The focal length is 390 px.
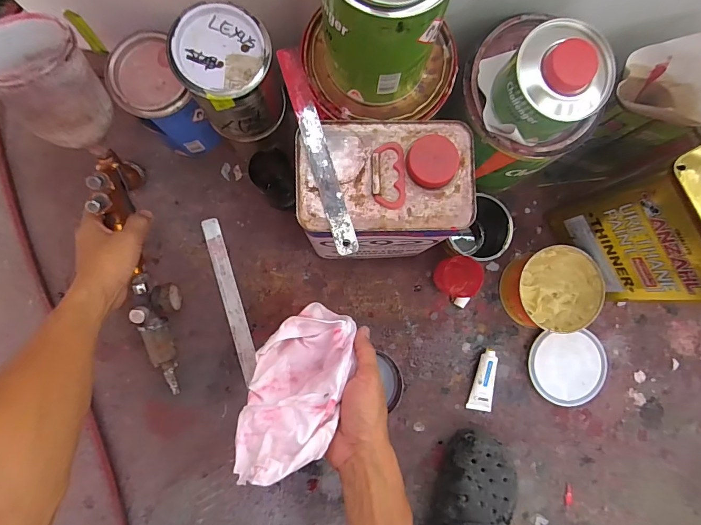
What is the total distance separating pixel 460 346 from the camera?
0.598 metres

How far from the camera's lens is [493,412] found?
59.2 centimetres

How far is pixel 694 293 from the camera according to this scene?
41.5 centimetres

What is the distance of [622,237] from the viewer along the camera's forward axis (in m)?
0.478

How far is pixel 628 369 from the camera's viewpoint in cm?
60.4

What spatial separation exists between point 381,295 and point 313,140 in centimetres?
30.0

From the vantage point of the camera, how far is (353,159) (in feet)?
1.208

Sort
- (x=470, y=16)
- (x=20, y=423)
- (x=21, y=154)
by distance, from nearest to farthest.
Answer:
(x=20, y=423) → (x=470, y=16) → (x=21, y=154)

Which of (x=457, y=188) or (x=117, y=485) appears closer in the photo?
(x=457, y=188)

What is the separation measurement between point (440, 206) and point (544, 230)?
34.8 cm

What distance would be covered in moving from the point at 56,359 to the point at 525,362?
59.0cm

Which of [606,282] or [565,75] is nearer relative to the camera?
[565,75]

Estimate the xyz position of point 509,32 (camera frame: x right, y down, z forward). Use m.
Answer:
(0.181, -0.261, 0.442)

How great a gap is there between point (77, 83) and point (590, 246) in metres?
0.654

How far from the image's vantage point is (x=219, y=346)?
59.2 centimetres

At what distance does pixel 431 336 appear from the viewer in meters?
0.598

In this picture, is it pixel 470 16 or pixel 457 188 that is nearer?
pixel 457 188

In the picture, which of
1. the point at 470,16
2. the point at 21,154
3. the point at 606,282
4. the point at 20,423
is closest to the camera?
the point at 20,423

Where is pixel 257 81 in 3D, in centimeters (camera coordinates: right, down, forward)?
(-9.4, -18.4, 40.5)

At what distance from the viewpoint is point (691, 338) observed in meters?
0.612

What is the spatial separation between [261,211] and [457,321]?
0.349 meters

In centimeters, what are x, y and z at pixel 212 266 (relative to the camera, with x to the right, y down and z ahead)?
(-21.0, 0.6, 59.9)

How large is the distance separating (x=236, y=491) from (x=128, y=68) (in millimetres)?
588
